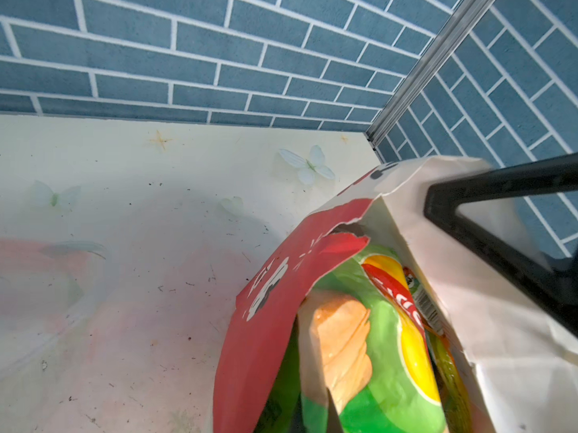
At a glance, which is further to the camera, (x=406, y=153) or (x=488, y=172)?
(x=406, y=153)

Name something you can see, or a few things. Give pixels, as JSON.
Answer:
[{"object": "yellow-green packet", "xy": [452, 379]}]

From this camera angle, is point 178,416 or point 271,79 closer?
point 178,416

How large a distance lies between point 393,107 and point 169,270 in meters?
0.585

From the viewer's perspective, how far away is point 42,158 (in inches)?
13.25

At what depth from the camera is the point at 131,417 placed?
0.798 ft

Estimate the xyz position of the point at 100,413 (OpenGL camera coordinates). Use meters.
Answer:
(-0.166, -0.163, -0.237)

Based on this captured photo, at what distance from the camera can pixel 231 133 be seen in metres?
0.474

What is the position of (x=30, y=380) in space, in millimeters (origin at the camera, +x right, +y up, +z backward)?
(-217, -129, -234)

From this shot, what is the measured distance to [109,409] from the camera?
241 millimetres

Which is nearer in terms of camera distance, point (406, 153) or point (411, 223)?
point (411, 223)

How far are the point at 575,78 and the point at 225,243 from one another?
578 mm

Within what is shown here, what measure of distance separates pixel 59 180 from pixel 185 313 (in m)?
0.199

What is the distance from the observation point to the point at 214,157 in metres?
0.435

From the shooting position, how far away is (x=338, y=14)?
1.412 feet

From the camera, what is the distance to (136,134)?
398mm

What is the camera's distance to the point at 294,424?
71 millimetres

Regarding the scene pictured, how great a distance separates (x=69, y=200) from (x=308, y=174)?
338 mm
